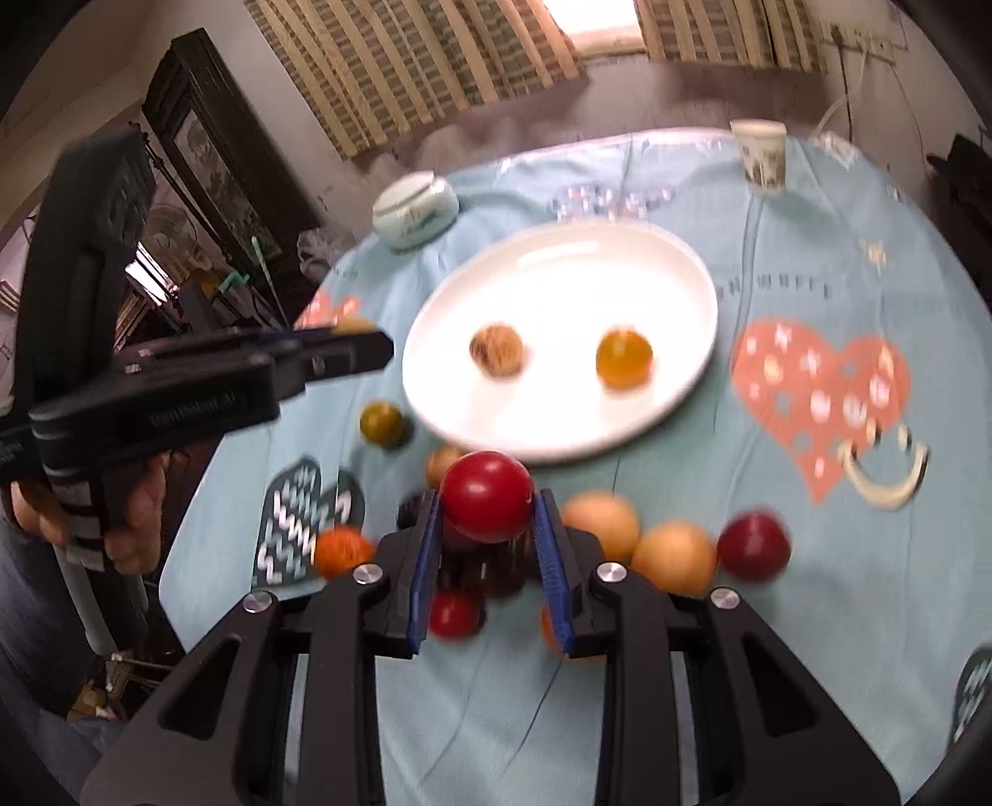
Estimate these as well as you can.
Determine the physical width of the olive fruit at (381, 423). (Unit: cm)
4.2

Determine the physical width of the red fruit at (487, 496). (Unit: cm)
2.9

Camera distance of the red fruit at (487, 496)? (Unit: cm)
11.3

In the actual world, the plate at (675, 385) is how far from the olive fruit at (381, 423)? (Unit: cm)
21.6

